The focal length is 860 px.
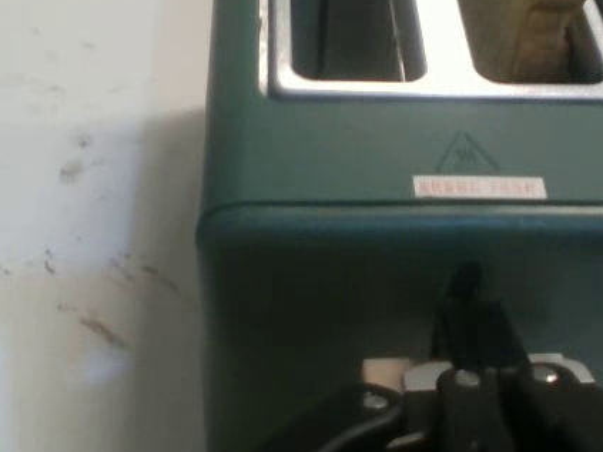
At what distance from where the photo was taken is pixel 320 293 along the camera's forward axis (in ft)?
0.659

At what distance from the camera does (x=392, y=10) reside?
0.264 meters

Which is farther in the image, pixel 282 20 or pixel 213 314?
pixel 282 20

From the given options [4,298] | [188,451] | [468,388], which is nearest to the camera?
[468,388]

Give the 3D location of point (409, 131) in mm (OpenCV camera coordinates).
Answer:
(26, -23, 205)

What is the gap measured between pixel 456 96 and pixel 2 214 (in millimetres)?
244

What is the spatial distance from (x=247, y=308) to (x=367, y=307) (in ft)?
0.093

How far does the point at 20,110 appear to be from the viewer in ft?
1.407

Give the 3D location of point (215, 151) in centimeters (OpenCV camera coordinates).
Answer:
(-2.0, -1.7, 20.2)

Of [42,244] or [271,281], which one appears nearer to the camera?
[271,281]

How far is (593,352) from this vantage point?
223 mm

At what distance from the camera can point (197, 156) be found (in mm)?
414

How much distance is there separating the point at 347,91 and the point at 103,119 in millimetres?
242

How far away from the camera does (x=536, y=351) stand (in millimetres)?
221

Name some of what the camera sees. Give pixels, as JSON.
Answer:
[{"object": "pale knob", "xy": [385, 370]}]

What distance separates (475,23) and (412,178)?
10.6cm

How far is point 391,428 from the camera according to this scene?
5.25 inches

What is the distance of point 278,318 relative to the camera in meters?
0.207
